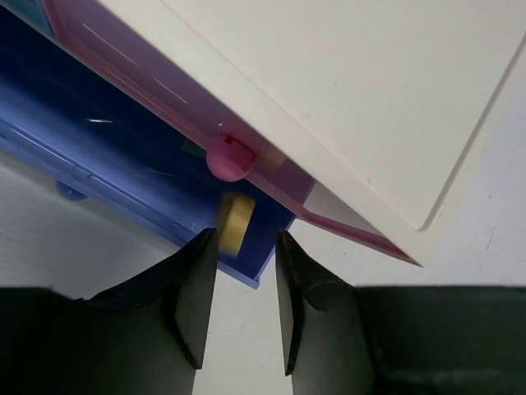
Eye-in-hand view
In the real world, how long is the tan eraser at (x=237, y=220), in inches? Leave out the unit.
1.2
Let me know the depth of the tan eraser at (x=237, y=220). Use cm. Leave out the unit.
15.2
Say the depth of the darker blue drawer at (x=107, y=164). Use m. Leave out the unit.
0.216
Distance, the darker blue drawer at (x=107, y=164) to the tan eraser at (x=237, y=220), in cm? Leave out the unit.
11.6
